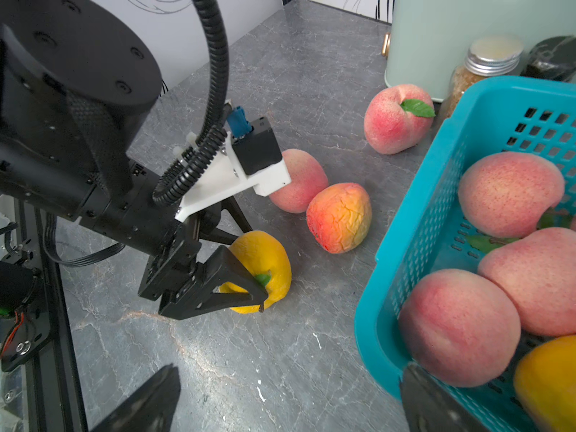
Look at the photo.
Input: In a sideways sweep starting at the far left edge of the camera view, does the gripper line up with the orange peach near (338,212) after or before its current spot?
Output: after
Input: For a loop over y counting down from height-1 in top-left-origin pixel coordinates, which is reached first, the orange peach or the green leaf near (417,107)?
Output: the orange peach
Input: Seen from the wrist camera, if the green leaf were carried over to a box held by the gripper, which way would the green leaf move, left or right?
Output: left
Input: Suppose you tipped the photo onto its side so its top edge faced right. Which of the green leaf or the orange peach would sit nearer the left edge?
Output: the orange peach
